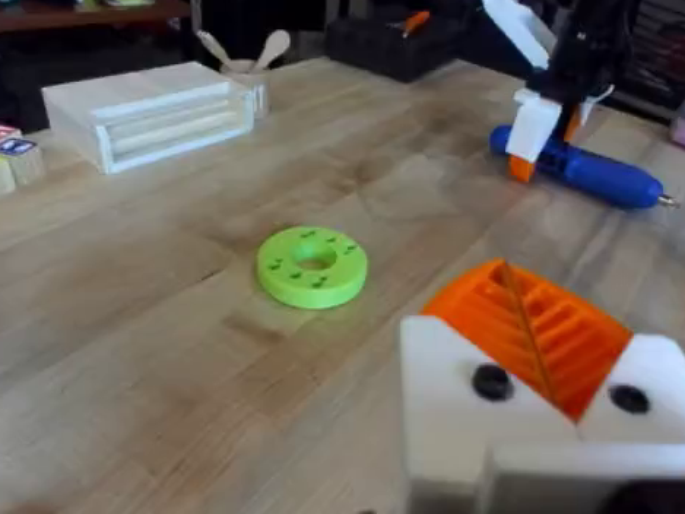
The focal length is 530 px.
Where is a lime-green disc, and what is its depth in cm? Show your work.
Position in the image: (310, 257)
Opposite edges: (258, 261), (365, 274)
Apparent size = sqrt((365 - 258)^2 + (274 - 261)^2) = 108 px
Physical size: about 8.6 cm
Distance from the camera = focal length * physical size / apparent size = 530 * 8.6 / 108 = 42.2 cm
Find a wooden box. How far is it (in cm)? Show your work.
Position in the image: (138, 117)
Opposite edges: (55, 134), (250, 100)
Apparent size = sqrt((250 - 55)^2 + (134 - 100)^2) = 198 px
Physical size: about 21.1 cm
Distance from the camera = focal length * physical size / apparent size = 530 * 21.1 / 198 = 56.5 cm
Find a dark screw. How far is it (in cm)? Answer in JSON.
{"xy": [495, 392], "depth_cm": 10.6}
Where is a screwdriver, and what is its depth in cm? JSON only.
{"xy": [608, 178], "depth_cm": 60.0}
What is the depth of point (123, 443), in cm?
30.7
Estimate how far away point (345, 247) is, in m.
0.452
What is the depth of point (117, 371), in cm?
34.6
